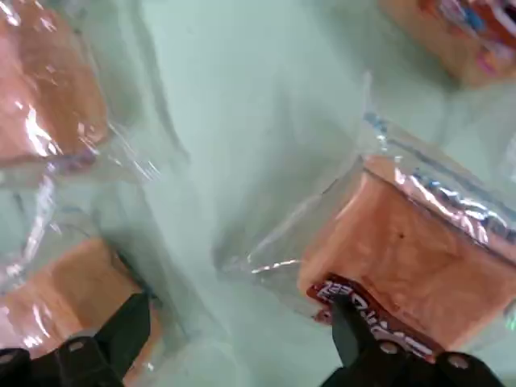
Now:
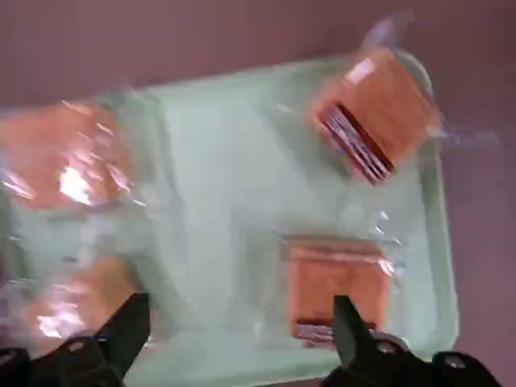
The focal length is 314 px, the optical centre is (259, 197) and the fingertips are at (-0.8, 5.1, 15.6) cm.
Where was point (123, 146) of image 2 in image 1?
[79, 60]
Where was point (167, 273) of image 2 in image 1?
[166, 251]
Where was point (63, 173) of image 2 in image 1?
out of view
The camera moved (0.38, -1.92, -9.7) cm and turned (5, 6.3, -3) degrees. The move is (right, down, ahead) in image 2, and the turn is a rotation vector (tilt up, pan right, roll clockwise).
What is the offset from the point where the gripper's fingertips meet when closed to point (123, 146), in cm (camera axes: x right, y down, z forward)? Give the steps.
Match in image 1: (79, 60)
Lens distortion: small
Corrected for the turn = (79, 60) rotated by (-5, -6.3, 3) degrees = (45, 73)
Disparity in x = 45 - 123 = -78 px
Pixels from centre = 45 - 259 = -214 px
Depth = (focal length * move right - pixels from centre * move ahead) / disparity = (314 * 0.38 - (-214) * (-9.7)) / (-78) = (119.32 - 2075.8) / (-78) = -1956.48 / (-78) = 25.1 cm
Right of the camera = (x - centre x) * depth / focal length = (123 - 259) * 25.1 / 314 = -10.9 cm
Down from the camera = (y - centre y) * depth / focal length = (146 - 197) * 25.1 / 314 = -4.1 cm
Offset = (right, down, depth) - fingertips = (-10.9, -4.1, 25.1) - (-0.8, 5.1, 15.6) = (-10.1, -9.2, 9.5) cm
If I closed now, would that point be between the fingertips? no
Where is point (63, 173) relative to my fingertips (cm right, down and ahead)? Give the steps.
Match in image 1: out of view, so can't triangulate
Estimated depth: about 22.5 cm
Right of the camera: about -14.2 cm
Down from the camera: about -1.8 cm
Offset = (right, down, depth) - fingertips = (-14.2, -1.8, 22.5) - (-0.8, 5.1, 15.6) = (-13.4, -6.9, 6.9) cm
If I closed now, would that point be between the fingertips? no
